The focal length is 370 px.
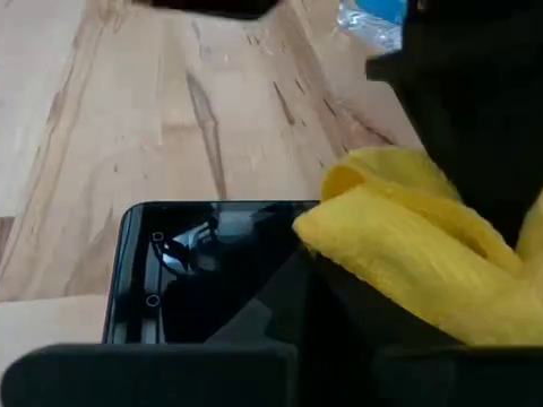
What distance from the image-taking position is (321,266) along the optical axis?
9.3 cm

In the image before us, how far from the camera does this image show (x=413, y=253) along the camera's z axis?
82 mm

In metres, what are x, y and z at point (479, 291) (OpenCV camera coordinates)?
(0.044, 0.018, 0.076)

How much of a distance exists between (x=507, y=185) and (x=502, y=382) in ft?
0.228

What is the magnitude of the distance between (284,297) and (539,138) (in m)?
0.070

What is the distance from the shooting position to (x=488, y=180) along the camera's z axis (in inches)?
3.67

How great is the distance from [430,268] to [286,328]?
0.037m

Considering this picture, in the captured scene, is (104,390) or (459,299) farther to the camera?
(459,299)

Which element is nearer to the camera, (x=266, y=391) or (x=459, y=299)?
(x=266, y=391)

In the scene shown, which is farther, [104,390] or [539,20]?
[539,20]

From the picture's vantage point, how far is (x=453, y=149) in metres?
0.099

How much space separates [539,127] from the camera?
83 mm

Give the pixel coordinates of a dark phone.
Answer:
(197, 271)

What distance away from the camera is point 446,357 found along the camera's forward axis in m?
0.038

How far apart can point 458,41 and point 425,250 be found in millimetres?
50

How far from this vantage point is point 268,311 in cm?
6.9

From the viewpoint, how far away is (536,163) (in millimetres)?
85

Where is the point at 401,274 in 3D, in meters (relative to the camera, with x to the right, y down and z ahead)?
(0.029, 0.016, 0.082)
